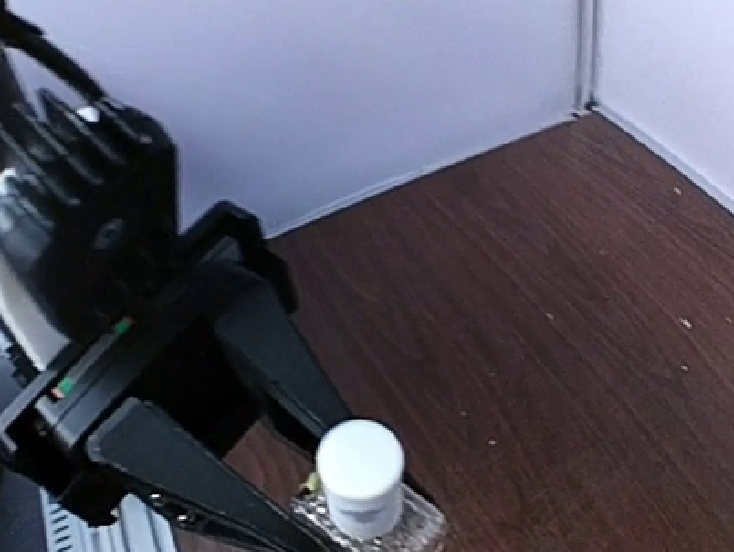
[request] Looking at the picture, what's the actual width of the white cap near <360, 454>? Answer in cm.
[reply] 1.5 centimetres.
